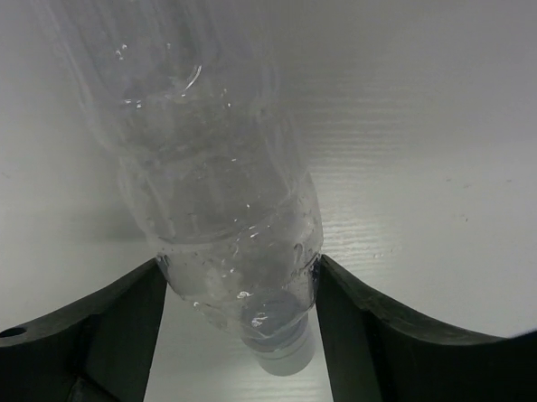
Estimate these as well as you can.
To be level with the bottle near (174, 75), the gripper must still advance 5.1cm.
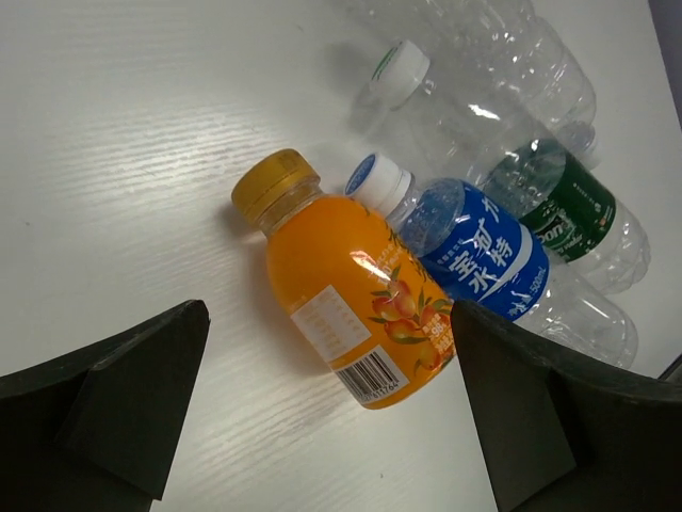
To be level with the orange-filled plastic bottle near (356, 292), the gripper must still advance 1.4cm.
